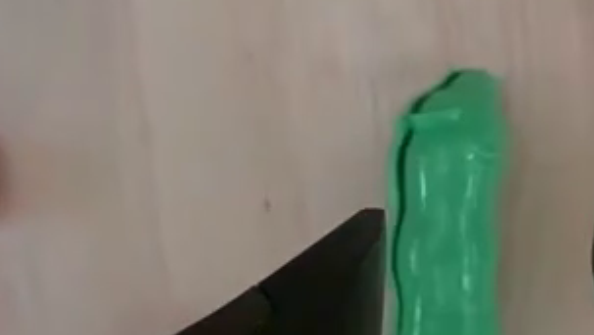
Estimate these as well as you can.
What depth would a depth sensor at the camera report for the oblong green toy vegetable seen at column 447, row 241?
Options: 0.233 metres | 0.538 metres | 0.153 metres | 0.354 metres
0.153 metres
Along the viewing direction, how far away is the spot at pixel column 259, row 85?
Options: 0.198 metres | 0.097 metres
0.198 metres
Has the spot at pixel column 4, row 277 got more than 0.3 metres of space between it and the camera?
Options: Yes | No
No
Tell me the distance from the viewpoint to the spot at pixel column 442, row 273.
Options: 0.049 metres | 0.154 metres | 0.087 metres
0.154 metres
